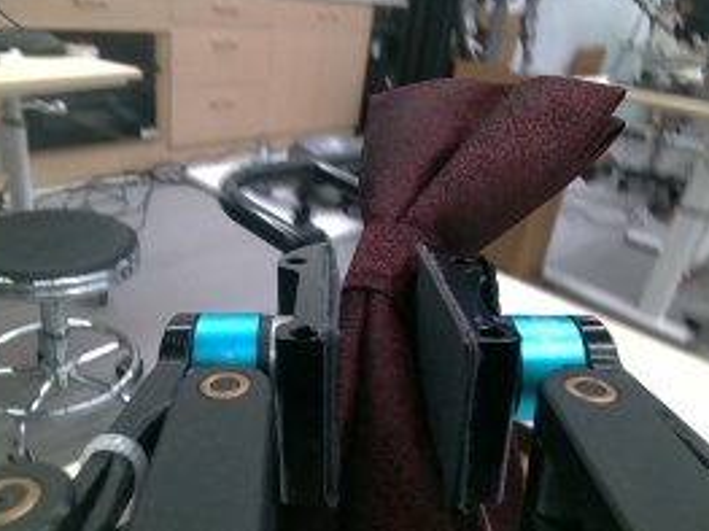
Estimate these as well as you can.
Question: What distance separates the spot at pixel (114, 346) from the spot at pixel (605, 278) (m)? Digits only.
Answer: 1.79

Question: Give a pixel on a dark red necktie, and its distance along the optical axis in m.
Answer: (462, 200), 0.12 meters

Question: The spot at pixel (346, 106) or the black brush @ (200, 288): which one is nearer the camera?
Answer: not found

